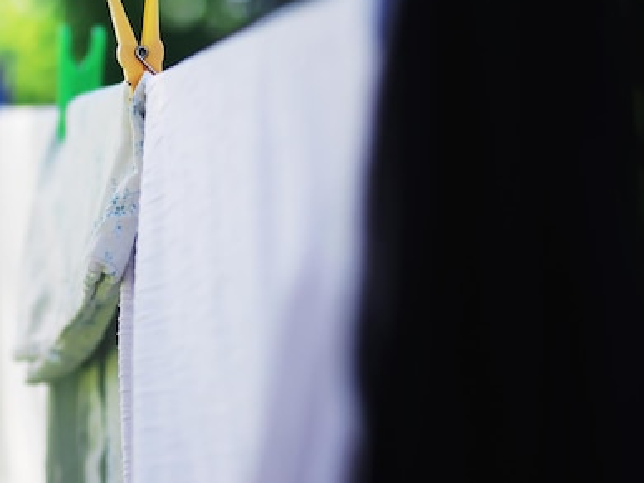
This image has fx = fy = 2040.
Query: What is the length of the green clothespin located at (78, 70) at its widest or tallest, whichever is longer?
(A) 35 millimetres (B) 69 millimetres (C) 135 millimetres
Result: B
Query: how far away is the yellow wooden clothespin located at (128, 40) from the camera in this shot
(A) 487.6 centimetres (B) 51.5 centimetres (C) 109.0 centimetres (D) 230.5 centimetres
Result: C
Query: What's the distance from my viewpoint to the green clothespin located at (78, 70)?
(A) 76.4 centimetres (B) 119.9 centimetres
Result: B
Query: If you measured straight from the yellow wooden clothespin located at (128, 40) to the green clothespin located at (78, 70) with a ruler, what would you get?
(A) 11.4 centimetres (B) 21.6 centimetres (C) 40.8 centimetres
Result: A
